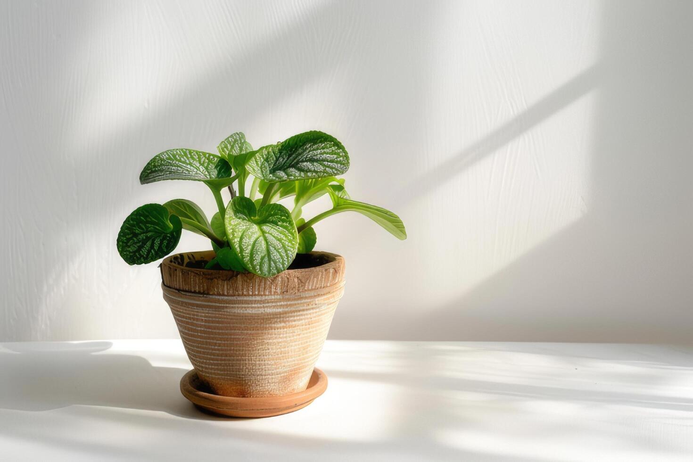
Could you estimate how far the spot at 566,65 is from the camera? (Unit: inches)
33.1 in
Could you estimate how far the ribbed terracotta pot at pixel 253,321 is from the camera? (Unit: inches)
24.3 in
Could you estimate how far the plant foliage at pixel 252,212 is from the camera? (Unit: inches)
24.1 in
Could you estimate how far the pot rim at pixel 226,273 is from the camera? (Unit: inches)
24.0 in
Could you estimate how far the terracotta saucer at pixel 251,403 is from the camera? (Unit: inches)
25.0 in
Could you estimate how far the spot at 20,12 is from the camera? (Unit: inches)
31.8 in
